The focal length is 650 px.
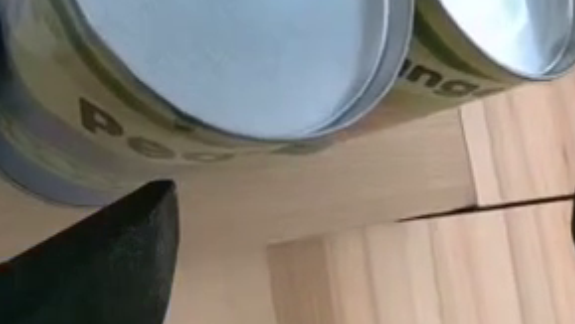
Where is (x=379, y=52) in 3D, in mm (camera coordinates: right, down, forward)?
(18, -21, 123)

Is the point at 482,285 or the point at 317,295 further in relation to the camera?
the point at 482,285

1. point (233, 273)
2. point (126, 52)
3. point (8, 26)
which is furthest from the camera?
point (233, 273)

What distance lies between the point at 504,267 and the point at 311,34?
0.849ft

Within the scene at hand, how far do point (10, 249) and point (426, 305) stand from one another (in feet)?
0.633

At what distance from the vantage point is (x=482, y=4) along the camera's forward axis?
13.9cm

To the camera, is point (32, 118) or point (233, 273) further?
point (233, 273)

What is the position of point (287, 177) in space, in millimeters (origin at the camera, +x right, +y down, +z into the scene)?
(0, 5, 218)

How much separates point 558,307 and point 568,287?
0.050ft

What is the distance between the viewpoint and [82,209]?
0.179 metres

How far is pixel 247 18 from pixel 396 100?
6.1 cm

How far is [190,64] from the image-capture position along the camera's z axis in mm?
98

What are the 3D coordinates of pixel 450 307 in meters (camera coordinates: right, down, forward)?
(0.078, 0.068, 0.310)

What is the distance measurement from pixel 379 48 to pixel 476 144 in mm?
236

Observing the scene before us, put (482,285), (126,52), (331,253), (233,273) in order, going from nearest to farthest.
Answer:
1. (126,52)
2. (233,273)
3. (331,253)
4. (482,285)

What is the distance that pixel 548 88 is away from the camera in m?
0.390

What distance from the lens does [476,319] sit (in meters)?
0.318

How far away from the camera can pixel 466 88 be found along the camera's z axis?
14.6 cm

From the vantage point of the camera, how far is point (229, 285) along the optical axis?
0.250 metres

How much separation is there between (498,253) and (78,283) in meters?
0.296

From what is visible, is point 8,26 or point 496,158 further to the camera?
point 496,158

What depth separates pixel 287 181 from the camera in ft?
0.714

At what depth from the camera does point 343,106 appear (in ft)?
0.377
